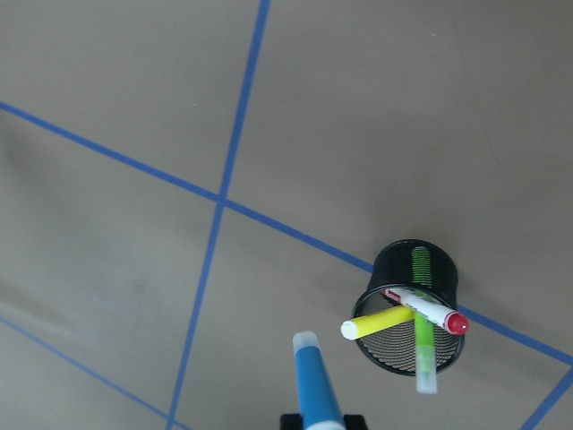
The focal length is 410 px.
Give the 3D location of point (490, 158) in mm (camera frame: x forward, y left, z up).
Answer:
(358, -177, 48)

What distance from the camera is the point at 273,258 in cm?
47.3

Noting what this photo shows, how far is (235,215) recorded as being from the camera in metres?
0.471

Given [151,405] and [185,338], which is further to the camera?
[151,405]

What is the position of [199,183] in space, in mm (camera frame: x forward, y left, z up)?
(474, 100, 35)

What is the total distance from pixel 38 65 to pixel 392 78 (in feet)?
1.377

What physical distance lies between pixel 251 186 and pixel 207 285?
0.153 meters

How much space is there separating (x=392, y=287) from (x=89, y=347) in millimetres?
537

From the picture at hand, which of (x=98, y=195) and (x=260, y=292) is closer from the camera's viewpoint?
(x=260, y=292)

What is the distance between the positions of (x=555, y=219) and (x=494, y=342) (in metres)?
0.140

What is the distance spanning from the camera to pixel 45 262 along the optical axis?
2.035 feet

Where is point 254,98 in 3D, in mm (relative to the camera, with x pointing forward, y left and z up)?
(415, 32, 115)

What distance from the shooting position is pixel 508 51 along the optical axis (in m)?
0.327

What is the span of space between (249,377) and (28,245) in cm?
38.6

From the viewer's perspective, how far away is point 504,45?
0.326 metres

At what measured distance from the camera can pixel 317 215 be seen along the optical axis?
435 mm

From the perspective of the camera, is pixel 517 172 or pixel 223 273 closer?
pixel 517 172

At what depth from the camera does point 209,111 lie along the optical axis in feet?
1.436

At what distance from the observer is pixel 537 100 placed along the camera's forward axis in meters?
0.331

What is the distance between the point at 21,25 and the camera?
1.588ft

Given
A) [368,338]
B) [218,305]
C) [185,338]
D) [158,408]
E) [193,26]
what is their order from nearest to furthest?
[368,338] < [193,26] < [218,305] < [185,338] < [158,408]

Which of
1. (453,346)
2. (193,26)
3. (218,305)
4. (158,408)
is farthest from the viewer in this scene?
(158,408)

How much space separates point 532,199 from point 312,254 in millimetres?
217
